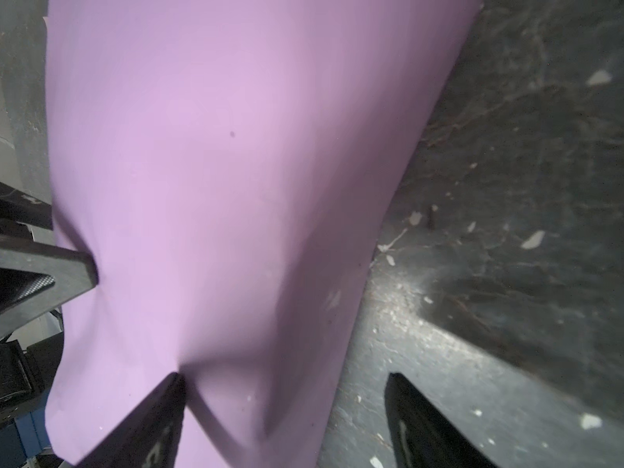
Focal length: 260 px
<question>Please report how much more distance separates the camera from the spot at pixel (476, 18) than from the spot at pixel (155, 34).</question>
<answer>around 2.9 centimetres</answer>
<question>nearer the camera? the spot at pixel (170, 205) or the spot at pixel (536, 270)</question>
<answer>the spot at pixel (170, 205)</answer>
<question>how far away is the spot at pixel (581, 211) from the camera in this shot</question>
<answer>around 8.9 centimetres</answer>
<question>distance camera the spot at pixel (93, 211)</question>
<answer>around 9.3 centimetres</answer>
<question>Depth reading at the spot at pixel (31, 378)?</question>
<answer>around 30.7 centimetres</answer>
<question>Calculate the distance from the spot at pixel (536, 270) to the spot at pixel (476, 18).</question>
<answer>around 8.0 centimetres</answer>
